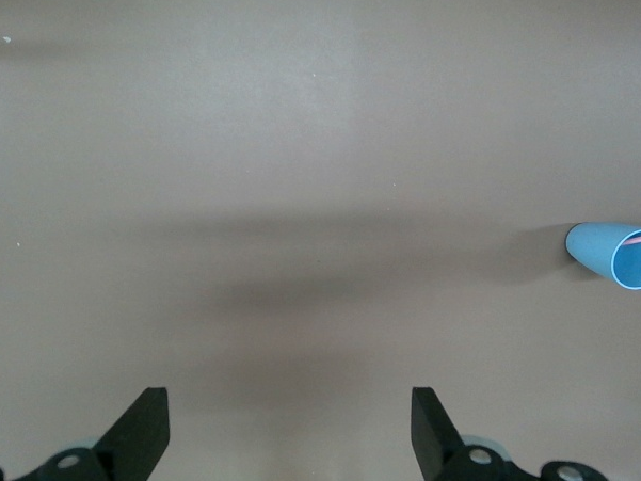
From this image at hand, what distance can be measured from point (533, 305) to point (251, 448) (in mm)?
490

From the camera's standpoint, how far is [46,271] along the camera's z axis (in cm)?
54.4

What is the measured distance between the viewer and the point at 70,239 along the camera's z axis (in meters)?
0.537

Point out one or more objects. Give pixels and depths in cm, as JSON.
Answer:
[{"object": "cup", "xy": [612, 256], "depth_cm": 51.0}]

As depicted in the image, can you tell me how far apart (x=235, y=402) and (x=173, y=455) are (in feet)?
0.437

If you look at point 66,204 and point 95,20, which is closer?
point 95,20

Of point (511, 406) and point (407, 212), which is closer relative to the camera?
point (407, 212)

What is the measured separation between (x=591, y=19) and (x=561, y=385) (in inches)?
21.33

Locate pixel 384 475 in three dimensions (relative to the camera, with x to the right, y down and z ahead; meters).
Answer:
(0.106, 0.389, 0.682)

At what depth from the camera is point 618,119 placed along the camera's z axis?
56.9cm

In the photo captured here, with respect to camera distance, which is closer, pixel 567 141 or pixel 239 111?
pixel 239 111

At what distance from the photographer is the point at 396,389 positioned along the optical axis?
0.641 meters

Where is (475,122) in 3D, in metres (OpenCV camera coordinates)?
(0.206, -0.158, 0.551)

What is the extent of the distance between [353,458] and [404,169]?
46.6cm

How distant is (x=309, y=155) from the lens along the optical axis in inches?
21.28

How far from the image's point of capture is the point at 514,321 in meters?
0.633

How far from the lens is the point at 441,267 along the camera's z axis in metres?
0.598

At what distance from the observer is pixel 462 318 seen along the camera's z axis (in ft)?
2.042
